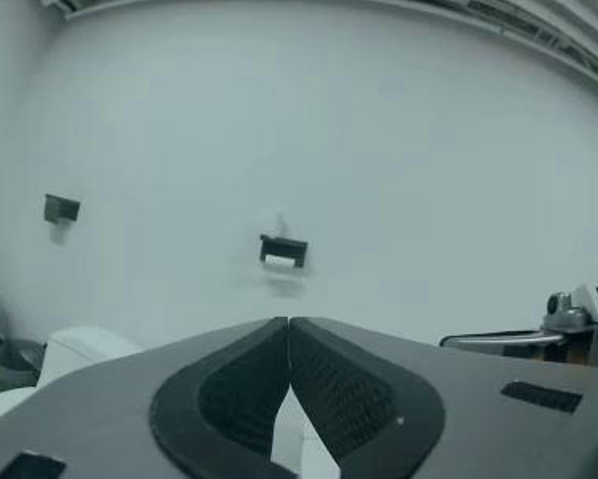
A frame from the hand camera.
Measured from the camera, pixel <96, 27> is 94 cm away.
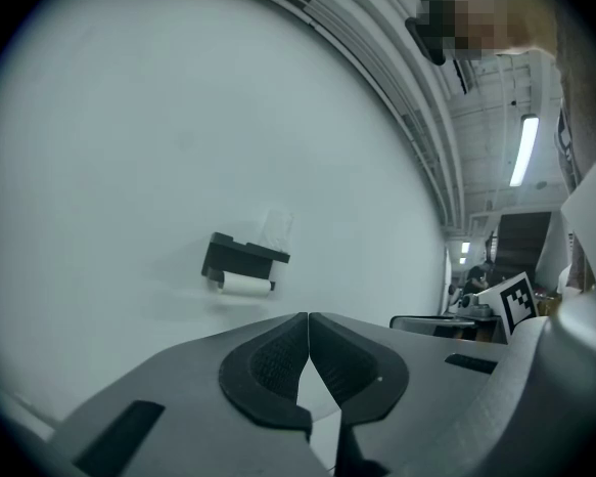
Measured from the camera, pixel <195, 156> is 30 cm away.
